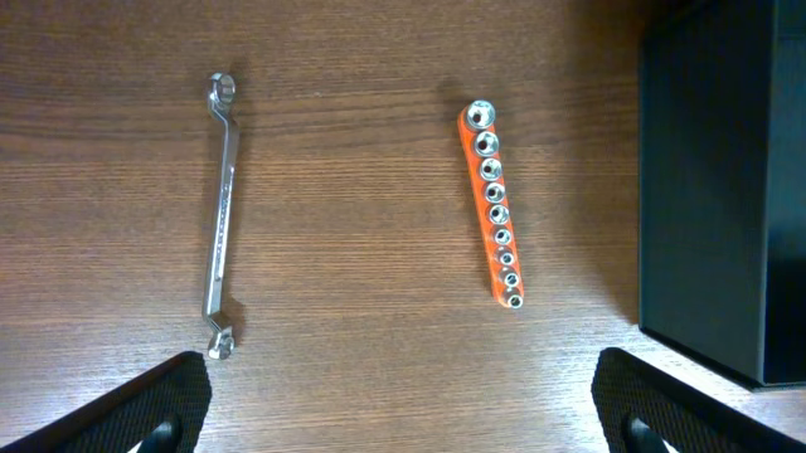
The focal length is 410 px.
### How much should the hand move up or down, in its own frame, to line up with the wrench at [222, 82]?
45 mm up

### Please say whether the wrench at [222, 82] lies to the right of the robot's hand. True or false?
false

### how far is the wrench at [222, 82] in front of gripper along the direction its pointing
167 mm

